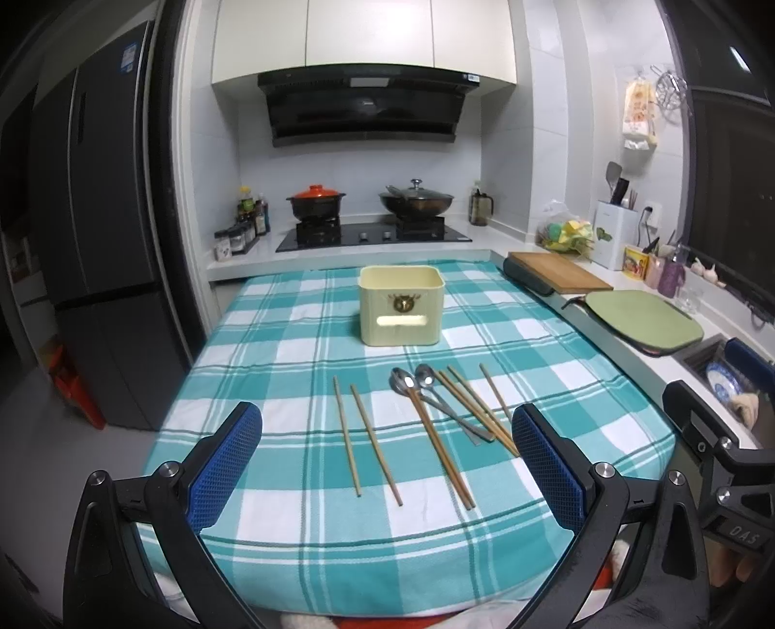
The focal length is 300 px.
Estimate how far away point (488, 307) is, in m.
0.737
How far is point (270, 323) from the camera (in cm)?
67.5
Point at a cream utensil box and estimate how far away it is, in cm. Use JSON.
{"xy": [402, 300], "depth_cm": 54.2}
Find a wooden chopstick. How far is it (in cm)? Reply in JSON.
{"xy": [372, 435], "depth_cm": 39.3}
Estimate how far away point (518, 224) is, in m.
1.173
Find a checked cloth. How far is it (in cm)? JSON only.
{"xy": [294, 538], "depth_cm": 25.0}
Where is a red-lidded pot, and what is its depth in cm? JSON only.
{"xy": [316, 204], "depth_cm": 109.2}
